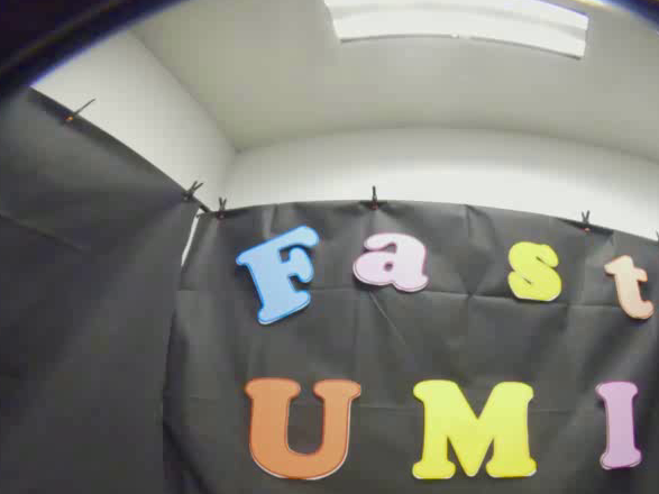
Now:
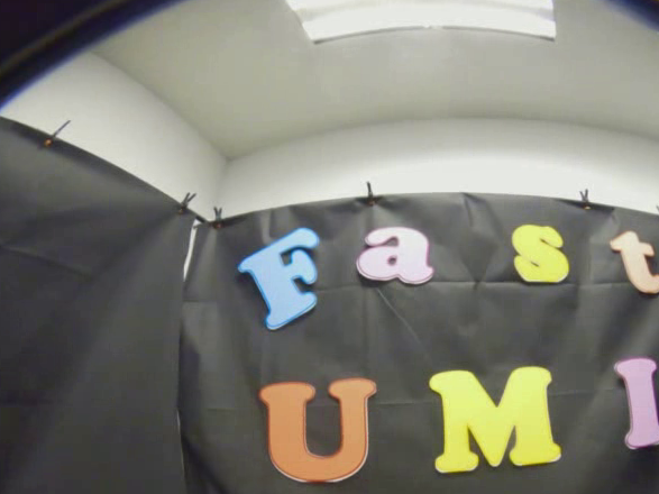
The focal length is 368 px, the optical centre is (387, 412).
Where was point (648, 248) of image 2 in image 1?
[642, 274]
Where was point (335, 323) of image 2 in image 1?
[326, 324]
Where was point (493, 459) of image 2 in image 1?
[469, 469]
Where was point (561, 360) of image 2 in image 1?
[545, 378]
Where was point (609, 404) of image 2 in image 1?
[587, 424]
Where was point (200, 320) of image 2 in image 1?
[193, 309]
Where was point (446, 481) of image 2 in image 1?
[422, 487]
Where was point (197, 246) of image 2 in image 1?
[197, 235]
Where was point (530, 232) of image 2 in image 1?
[527, 250]
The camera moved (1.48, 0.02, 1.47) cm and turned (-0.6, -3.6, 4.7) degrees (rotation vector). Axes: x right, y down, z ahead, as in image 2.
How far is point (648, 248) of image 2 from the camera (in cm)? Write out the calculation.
Same point in image 1: (642, 274)
Lens distortion: too large to triangulate
Estimated depth ≈ 98.2 cm
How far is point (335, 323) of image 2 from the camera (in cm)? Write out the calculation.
Same point in image 1: (326, 324)
Lens distortion: too large to triangulate
Estimated depth ≈ 103.7 cm
